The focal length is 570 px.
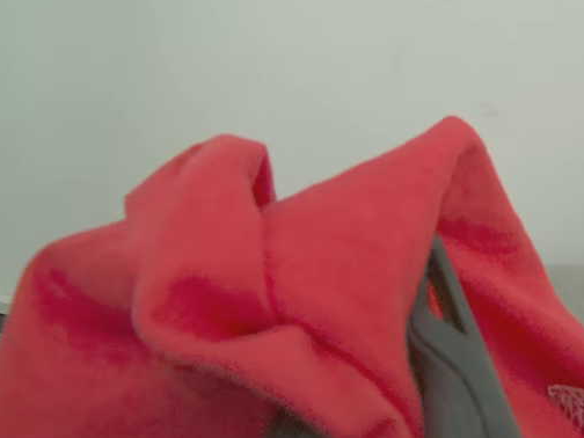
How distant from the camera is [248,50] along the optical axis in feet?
2.078

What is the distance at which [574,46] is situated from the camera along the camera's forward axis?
0.521 meters

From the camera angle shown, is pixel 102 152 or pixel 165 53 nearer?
pixel 165 53

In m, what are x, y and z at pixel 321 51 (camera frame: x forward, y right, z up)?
(0.609, 0.030, 0.181)

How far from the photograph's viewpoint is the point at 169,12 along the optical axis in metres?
0.643

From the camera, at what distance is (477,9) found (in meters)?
0.537

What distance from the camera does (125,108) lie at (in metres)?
0.714

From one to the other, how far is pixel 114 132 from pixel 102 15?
13.9 centimetres

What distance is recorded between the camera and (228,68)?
651 mm

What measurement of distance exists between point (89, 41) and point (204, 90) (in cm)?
14.2

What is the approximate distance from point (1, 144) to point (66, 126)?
0.105 meters

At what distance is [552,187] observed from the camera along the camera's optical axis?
1.942ft

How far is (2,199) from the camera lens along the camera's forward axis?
838 mm

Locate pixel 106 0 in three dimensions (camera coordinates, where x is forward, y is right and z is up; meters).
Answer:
(0.659, -0.203, 0.241)

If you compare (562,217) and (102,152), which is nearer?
(562,217)

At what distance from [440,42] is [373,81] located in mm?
84

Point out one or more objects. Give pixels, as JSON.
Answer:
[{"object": "clothing", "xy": [185, 352]}]
